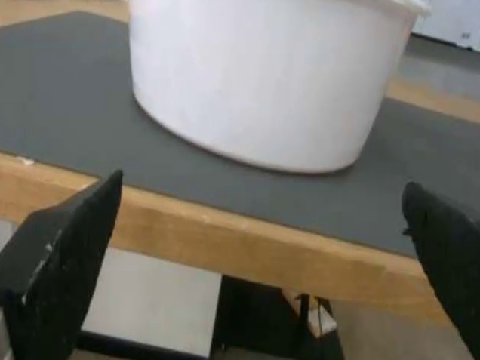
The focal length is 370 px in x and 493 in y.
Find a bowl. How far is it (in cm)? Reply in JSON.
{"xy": [264, 56], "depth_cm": 20.9}
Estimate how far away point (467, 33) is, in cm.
277.8
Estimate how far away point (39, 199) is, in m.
0.196
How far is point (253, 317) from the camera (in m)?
1.295
